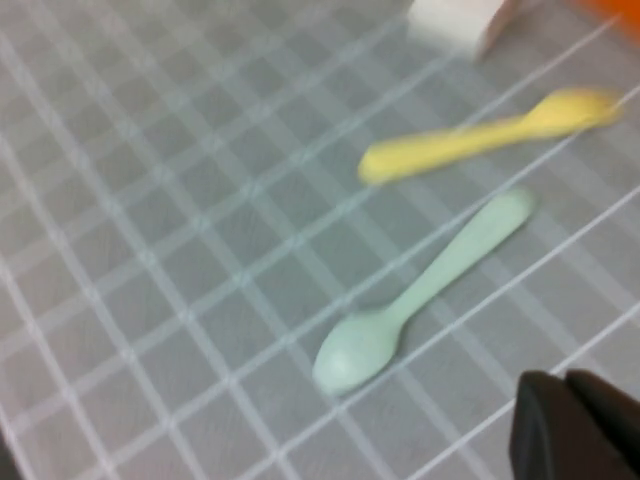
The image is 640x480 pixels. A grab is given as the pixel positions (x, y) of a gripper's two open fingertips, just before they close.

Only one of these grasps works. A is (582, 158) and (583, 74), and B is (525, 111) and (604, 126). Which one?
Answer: A

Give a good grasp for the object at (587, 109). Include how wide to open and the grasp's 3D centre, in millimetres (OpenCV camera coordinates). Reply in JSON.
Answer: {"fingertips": [[553, 84], [563, 148]], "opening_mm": 48, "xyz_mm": [145, -84, 369]}

